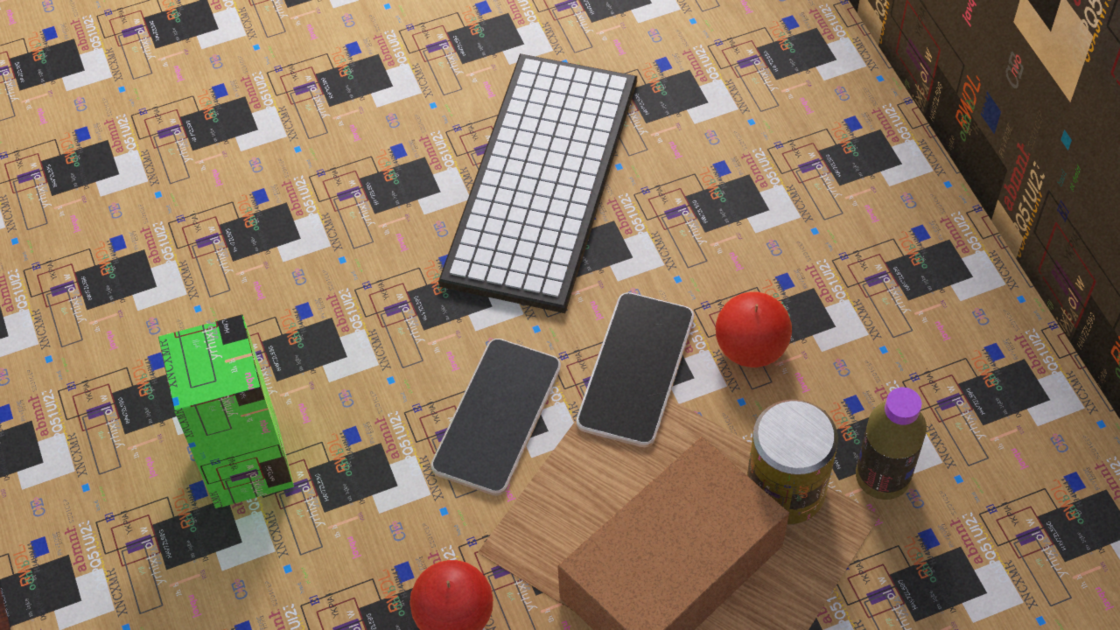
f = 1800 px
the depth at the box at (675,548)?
1.6 metres
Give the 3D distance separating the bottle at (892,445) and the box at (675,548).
0.2 metres
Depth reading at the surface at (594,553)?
1.6 metres
